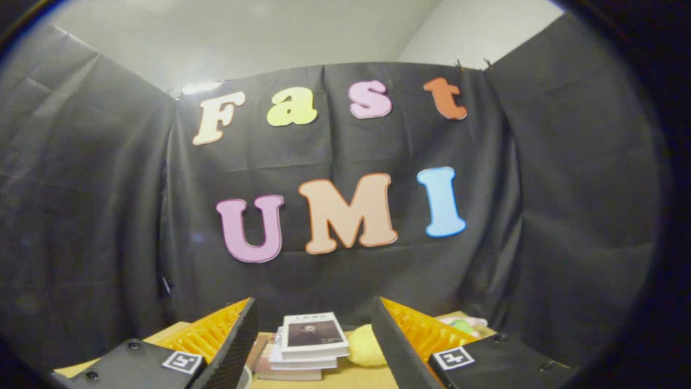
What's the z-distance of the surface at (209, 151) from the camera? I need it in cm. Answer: 104.3
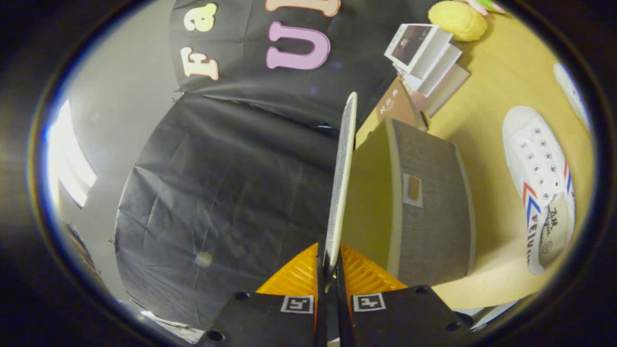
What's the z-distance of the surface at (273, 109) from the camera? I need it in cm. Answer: 111.0
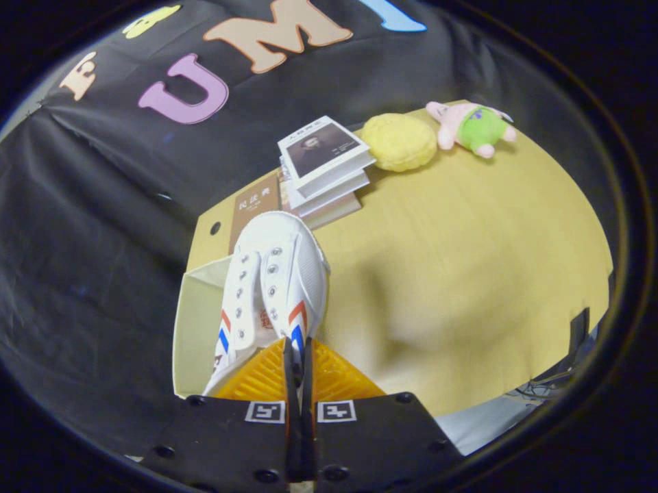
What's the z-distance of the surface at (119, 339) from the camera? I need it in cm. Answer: 47.0
